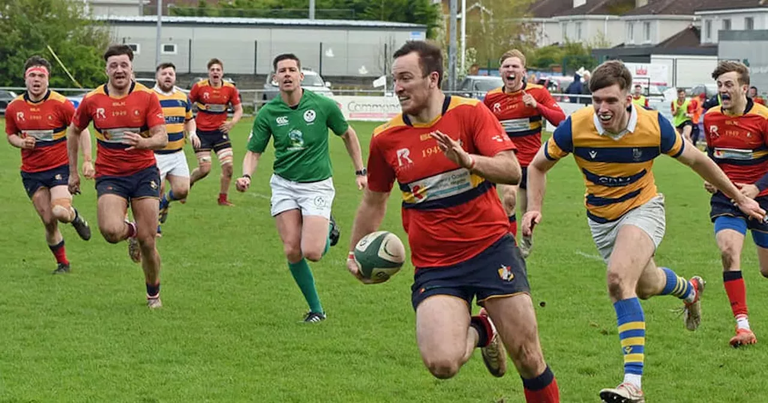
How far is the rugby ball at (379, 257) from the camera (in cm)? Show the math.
Opposite edges: (379, 230), (379, 283)
Actual size ≈ 28.1 cm
Size in pixels = 283 - 230 = 53 px
Focal length ≈ 1260 px
Distance = focal length × actual size / size in pixels = 1260 × 28.1 / 53 = 668.0 cm
